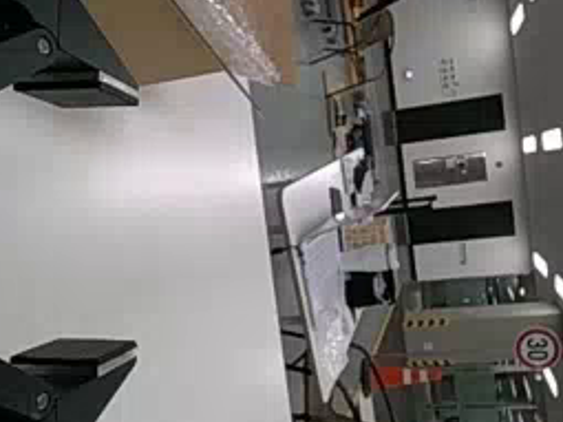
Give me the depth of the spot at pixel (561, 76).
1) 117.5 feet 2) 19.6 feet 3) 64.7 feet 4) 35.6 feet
2)
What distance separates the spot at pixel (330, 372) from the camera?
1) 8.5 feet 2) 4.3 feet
2)
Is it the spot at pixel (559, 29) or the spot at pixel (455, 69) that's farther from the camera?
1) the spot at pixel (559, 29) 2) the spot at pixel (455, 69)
2)
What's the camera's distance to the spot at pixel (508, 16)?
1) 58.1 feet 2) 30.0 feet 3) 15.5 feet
2)
